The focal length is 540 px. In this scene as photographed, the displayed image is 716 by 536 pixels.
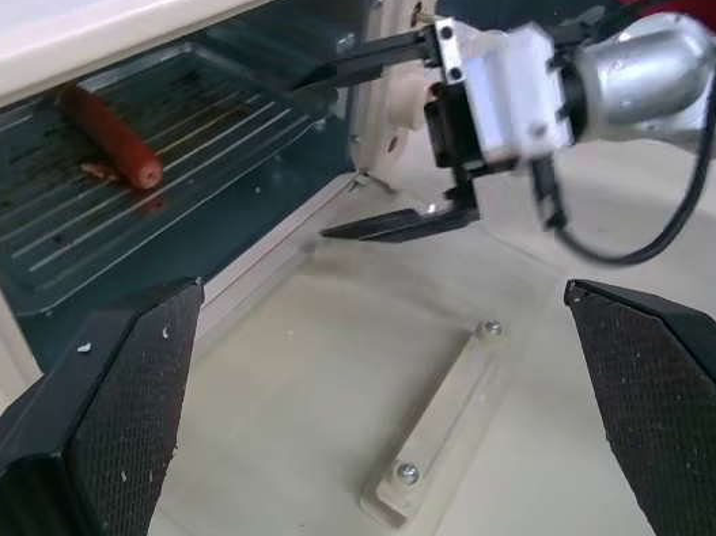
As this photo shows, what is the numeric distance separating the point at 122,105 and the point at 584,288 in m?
0.329

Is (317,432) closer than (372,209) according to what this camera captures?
Yes

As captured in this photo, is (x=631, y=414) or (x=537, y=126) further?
(x=537, y=126)

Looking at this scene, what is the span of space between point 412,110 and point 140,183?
18.3 centimetres

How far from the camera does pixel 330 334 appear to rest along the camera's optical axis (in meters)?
0.315

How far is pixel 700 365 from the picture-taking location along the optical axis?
71 millimetres

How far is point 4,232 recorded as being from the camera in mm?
264

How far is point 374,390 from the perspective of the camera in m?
0.292

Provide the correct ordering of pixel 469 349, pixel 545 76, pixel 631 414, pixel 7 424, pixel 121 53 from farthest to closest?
pixel 469 349
pixel 545 76
pixel 121 53
pixel 631 414
pixel 7 424

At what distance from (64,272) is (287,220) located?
12.9cm

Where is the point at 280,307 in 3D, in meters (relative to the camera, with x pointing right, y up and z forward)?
(-0.047, -0.024, 0.323)

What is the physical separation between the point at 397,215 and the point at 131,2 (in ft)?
0.618

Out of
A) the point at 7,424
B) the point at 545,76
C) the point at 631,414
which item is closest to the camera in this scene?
the point at 7,424

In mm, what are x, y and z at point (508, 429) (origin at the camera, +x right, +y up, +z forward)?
(79, -85, 286)

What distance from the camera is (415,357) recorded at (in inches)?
12.22

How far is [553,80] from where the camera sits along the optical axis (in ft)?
0.790

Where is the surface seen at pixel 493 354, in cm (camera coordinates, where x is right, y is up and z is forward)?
(8.0, -5.1, 31.8)

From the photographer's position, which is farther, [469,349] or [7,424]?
[469,349]

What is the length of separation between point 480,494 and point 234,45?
0.321 metres

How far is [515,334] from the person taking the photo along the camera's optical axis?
332 mm

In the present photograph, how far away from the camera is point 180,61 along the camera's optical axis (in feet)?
1.239

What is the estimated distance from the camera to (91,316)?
3.01 inches

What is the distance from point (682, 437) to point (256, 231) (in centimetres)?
26.7
